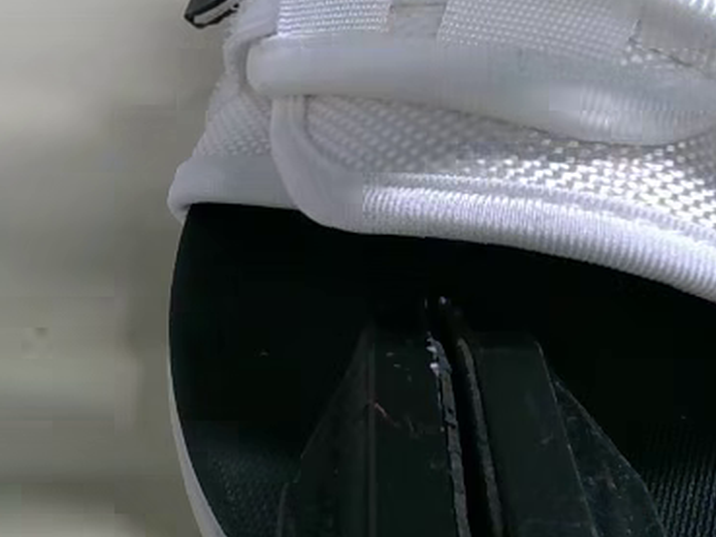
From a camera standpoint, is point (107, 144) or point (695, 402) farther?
point (107, 144)

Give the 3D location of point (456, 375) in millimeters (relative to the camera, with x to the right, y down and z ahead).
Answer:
(10, 11, 76)

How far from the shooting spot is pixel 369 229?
8.5 cm

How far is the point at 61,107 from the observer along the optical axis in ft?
0.540

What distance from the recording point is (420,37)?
88 mm

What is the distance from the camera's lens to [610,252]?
0.079 metres

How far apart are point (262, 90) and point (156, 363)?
0.045 m

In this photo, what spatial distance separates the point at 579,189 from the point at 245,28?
0.173ft

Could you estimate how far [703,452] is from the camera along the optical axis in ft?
0.296

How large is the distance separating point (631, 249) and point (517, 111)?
0.019 meters

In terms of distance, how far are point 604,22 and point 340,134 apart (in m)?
0.031

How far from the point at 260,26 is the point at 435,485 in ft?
0.222

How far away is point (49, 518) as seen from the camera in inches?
3.98

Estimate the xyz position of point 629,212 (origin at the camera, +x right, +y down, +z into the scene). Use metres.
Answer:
(0.028, -0.006, 0.080)

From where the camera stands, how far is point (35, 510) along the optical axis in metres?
0.102

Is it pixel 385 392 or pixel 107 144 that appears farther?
pixel 107 144

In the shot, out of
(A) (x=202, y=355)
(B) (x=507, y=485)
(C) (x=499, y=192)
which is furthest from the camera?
(A) (x=202, y=355)

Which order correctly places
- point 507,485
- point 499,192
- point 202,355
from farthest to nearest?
point 202,355 → point 499,192 → point 507,485

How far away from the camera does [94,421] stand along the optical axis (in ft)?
0.363

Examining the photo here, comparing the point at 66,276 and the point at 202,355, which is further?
the point at 66,276

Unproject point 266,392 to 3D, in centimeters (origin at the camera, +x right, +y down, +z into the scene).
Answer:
(-1.1, 1.6, 9.8)

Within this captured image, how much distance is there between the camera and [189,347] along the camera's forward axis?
0.104m

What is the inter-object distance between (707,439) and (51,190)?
0.120 meters
